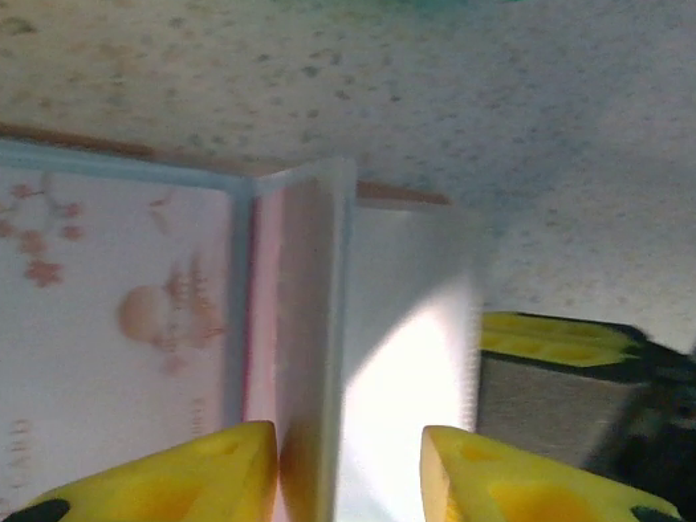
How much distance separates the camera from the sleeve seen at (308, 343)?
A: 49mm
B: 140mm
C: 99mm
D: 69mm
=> C
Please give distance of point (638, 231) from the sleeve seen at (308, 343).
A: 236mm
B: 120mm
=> A
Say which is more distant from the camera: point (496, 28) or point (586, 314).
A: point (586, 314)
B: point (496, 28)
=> A
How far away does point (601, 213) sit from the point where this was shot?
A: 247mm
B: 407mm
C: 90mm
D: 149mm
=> A
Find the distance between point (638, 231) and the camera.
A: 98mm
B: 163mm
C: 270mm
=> C
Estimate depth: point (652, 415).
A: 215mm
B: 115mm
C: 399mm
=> B
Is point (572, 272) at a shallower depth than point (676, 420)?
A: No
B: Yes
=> A
